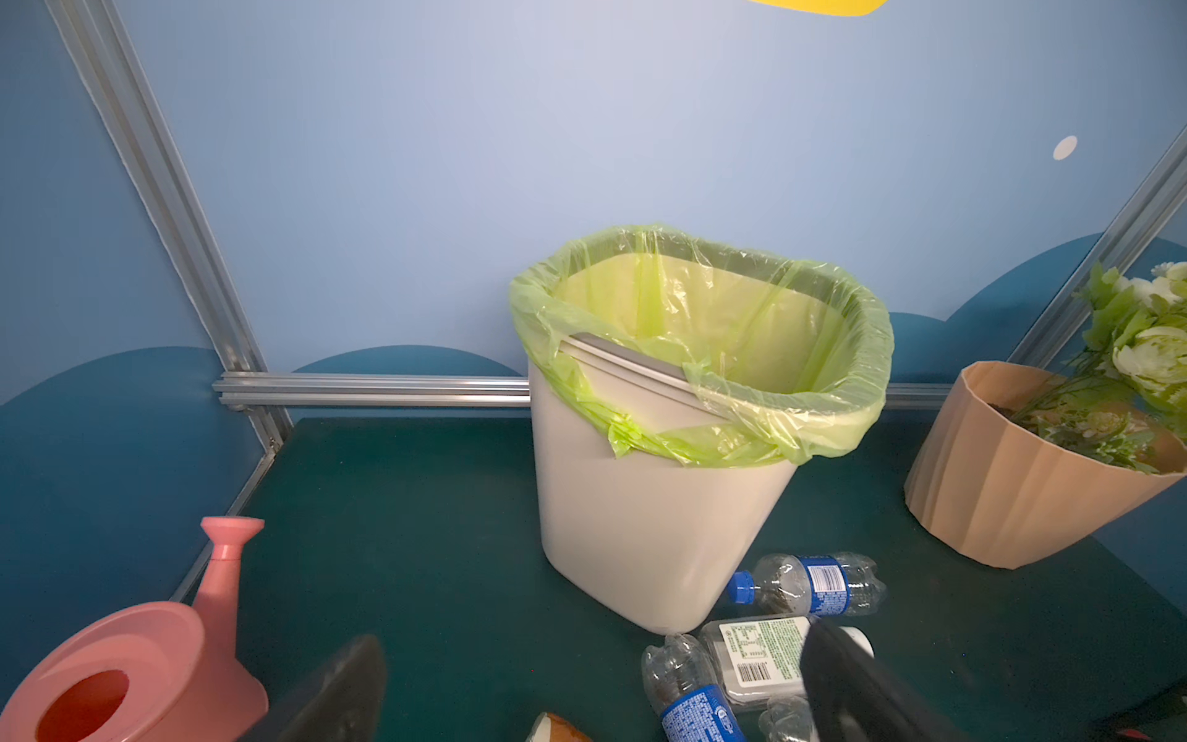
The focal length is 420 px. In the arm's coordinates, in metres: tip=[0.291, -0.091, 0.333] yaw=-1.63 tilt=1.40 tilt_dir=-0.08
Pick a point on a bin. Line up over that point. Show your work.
Bin: pixel (643, 526)
Spot straight below the gripper: below the image
Gap right in the image ≈ 0.068 m
Gap up in the image ≈ 0.168 m
Image right, in the arm's axes = (cos(yaw), sin(yaw)) = (cos(-1.63), sin(-1.63)) = (-0.059, -0.998)
Image up, in the arm's axes = (-sin(yaw), cos(yaw)) = (0.998, -0.059)
Move = gap right * image right + gap up * image up = 0.068 * (-0.059, -0.998) + 0.168 * (0.998, -0.059) = (0.164, -0.078) m
New position = tip + move = (0.291, -0.091) + (0.164, -0.078) = (0.455, -0.169) m
Distance to move = sqrt(0.164^2 + (-0.078)^2) = 0.182 m
Lined up before the move (within 0.02 m)? 0.182 >= 0.02, so no
